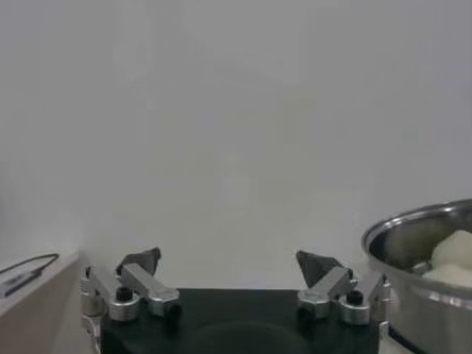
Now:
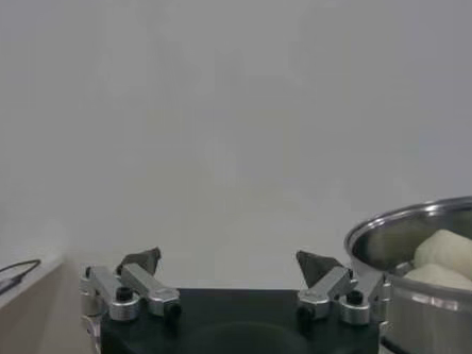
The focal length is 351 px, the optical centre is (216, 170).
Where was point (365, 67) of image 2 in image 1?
[382, 66]
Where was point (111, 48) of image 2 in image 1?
[128, 46]
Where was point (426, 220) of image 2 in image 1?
[444, 221]
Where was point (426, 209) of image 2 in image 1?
[445, 210]
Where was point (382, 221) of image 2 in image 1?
[399, 221]
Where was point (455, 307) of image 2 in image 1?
out of view
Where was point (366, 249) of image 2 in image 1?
[383, 248]
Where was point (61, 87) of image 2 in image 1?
[79, 85]
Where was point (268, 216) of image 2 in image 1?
[282, 214]
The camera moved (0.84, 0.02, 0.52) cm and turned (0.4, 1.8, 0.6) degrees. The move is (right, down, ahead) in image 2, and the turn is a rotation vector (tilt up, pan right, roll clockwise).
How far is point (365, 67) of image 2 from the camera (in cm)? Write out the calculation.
In image 1: (382, 66)
Lens distortion: small
Without the rotation = (382, 66) rotated by (-0.4, -1.8, -0.6) degrees = (367, 68)
Shift in x = 367 - 365 = 2 px, too small to triangulate
Depth ≈ 63.7 cm
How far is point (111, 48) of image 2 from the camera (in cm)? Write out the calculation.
In image 1: (128, 46)
Lens distortion: small
Without the rotation = (128, 46) rotated by (-0.4, -1.8, -0.6) degrees = (115, 49)
Shift in x = 115 - 111 = 4 px, too small to triangulate
Depth ≈ 66.4 cm
